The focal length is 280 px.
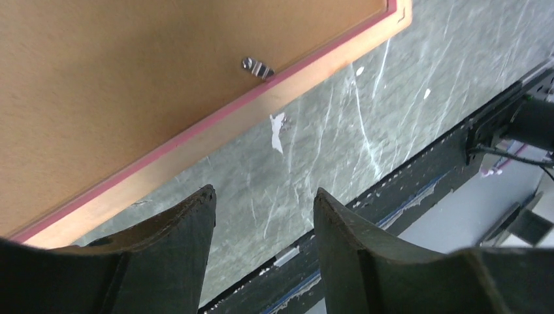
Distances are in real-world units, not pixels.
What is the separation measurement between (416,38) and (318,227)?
0.664 ft

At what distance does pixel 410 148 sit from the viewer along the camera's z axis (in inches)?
12.39

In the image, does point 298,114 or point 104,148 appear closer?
point 104,148

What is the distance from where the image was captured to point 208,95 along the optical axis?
15.7 cm

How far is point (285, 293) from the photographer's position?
30.7 centimetres

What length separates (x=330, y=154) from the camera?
0.247 meters

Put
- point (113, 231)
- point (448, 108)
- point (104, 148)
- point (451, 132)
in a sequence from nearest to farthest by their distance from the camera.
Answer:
point (104, 148) < point (113, 231) < point (448, 108) < point (451, 132)

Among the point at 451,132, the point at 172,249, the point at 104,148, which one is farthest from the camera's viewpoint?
the point at 451,132

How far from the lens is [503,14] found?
29.6 centimetres

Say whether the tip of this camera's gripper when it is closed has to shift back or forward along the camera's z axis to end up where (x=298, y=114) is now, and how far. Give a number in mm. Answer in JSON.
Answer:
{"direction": "forward", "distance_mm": 60}

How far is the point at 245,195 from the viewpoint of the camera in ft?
0.711

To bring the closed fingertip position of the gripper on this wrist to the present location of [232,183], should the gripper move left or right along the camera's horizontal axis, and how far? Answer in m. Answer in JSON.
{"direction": "left", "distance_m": 0.026}

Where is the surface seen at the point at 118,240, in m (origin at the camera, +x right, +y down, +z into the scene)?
(-0.043, 0.022, 0.076)

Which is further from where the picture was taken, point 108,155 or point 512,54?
point 512,54

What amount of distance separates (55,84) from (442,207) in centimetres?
48.3

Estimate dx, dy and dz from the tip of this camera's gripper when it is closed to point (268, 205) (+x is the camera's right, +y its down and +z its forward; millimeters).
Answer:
(0, 22, 86)

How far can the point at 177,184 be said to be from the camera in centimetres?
18.1

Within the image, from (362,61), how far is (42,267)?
22.5 centimetres

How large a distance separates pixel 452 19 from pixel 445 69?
47 millimetres

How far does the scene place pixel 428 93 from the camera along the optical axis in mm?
286

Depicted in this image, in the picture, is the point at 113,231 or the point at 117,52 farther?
the point at 113,231

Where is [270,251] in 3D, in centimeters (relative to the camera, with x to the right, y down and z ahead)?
(-0.6, 8.7, 26.4)

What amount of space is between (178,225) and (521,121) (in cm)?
47.5

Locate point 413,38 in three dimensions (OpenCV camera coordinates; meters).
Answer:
(0.118, -0.102, 0.239)

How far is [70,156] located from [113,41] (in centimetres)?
5.8

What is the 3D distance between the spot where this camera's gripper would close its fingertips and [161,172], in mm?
57

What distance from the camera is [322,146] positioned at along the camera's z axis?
0.238 metres
